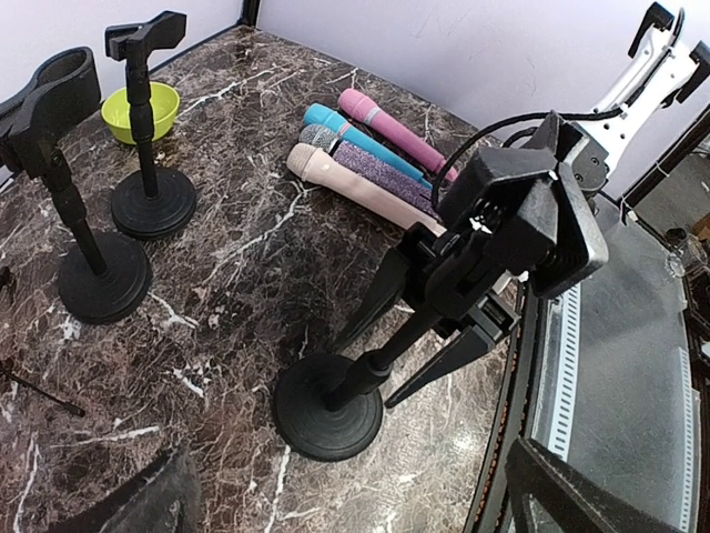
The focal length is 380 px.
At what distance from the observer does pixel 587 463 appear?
1.267 ft

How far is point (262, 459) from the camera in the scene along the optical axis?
1.033 feet

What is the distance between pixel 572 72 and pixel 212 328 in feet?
2.572

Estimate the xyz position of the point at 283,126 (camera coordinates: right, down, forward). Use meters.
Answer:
(-0.097, -0.221, 0.560)

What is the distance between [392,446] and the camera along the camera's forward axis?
0.352 meters

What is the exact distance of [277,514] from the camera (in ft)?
0.953

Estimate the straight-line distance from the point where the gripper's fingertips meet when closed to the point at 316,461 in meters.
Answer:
0.269

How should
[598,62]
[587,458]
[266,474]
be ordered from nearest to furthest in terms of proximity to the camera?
[266,474] → [587,458] → [598,62]

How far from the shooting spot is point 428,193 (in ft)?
1.674

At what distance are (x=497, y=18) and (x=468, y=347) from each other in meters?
0.688

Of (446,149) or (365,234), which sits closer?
(365,234)

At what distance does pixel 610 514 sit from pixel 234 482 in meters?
0.324

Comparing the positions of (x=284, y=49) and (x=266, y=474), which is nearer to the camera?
(x=266, y=474)

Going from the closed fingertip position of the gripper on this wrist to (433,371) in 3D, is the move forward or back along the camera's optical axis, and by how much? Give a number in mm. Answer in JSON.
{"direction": "forward", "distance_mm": 139}

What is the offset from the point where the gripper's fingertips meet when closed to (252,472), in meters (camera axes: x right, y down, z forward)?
(-0.087, 0.131, 0.213)

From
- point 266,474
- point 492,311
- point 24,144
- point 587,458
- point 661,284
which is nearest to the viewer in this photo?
point 24,144

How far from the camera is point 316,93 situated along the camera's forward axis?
0.631 meters

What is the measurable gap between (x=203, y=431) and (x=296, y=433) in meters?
0.087

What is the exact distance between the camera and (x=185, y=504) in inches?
3.21

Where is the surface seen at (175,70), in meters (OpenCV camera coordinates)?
(-0.306, -0.356, 0.576)

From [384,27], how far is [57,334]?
0.802 m

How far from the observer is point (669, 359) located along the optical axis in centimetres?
53.9

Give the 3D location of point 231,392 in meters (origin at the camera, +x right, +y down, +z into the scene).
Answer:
(-0.110, 0.119, 0.341)

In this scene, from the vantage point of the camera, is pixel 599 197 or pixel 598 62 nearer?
pixel 598 62

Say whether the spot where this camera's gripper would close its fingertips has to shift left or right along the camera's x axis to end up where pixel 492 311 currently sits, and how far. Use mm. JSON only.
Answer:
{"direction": "right", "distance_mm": 94}

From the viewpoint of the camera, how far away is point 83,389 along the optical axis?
0.295 m

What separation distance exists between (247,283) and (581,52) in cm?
73.9
